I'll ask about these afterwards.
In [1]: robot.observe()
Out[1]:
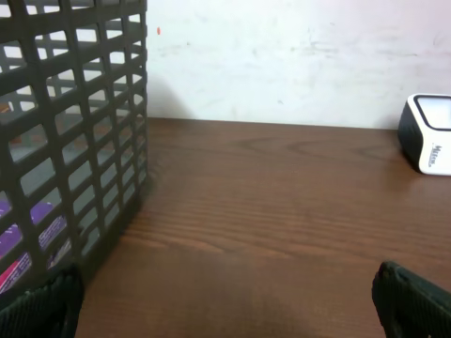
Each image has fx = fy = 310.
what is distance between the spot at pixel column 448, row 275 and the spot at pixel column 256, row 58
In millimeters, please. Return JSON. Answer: {"result_mm": 425}
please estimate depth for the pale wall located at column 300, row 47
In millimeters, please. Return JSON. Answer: {"result_mm": 528}
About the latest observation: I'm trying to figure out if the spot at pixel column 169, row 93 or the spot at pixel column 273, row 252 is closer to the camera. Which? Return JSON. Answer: {"result": "spot at pixel column 273, row 252"}
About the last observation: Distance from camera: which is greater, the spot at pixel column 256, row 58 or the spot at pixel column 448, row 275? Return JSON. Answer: {"result": "spot at pixel column 256, row 58"}
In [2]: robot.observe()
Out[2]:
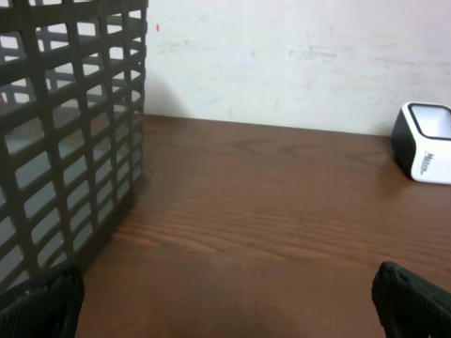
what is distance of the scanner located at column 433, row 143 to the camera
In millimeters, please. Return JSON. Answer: {"result_mm": 431}
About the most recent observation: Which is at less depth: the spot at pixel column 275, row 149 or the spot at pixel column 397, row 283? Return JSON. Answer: {"result": "spot at pixel column 397, row 283"}
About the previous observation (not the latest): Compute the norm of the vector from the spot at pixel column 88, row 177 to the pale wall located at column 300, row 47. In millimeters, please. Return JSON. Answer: {"result_mm": 432}
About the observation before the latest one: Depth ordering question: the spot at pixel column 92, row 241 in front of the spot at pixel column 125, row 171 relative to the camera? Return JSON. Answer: {"result": true}
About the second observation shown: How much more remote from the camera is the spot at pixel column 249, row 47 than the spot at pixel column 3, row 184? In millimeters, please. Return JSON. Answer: {"result_mm": 379}
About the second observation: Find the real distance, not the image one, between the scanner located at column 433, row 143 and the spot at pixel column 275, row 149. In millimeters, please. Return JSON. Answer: {"result_mm": 231}
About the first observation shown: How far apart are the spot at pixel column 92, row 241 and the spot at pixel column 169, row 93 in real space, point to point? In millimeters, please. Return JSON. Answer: {"result_mm": 389}
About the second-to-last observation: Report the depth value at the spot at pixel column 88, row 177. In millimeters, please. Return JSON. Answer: {"result_mm": 240}
